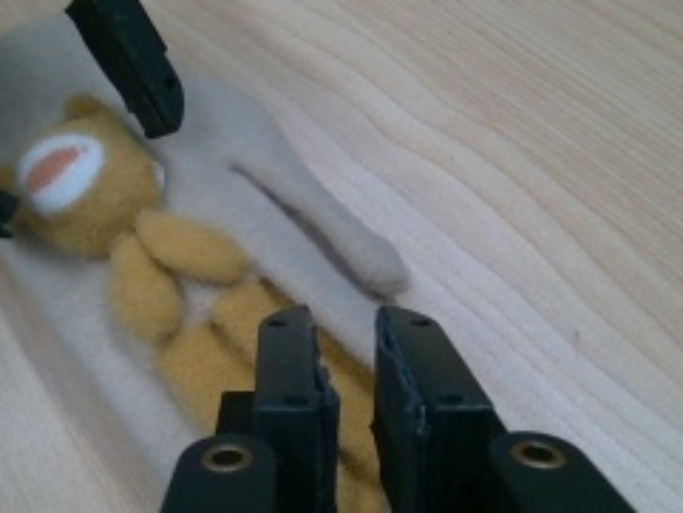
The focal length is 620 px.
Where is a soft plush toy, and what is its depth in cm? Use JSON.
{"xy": [196, 228], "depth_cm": 16.0}
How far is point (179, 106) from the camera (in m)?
0.168
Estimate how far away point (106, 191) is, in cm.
15.4
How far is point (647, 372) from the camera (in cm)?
17.5
